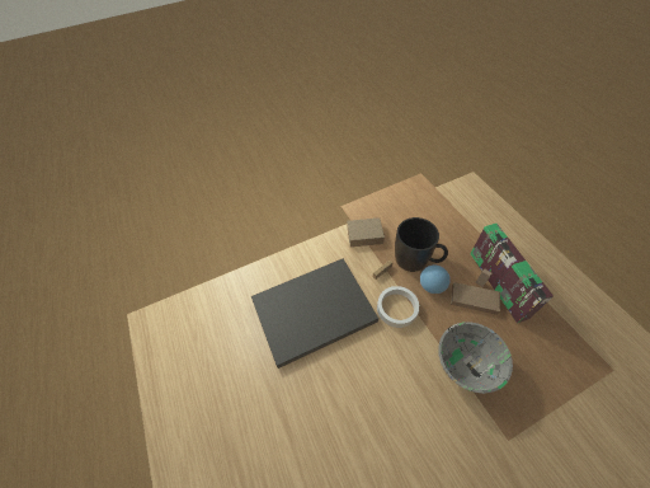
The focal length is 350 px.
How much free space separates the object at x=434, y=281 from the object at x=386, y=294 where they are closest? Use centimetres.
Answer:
2.8
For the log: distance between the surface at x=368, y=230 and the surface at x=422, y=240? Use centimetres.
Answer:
13.7
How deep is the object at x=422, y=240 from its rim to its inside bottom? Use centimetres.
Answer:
10.2
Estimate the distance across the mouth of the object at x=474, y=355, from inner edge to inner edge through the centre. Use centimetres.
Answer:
12.8
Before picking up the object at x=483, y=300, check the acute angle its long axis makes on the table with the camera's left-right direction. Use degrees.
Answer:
16
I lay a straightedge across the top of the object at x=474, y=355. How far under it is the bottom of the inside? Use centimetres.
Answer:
6.0
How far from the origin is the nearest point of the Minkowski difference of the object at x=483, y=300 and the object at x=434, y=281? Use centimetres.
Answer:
1.5
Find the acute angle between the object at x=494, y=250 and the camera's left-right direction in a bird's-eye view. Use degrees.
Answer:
73
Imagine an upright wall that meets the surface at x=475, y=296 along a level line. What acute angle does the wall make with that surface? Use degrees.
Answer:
90
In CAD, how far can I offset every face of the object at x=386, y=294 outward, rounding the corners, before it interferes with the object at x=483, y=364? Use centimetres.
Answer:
7.5
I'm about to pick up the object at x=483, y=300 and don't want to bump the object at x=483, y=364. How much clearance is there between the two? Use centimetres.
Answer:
7.4
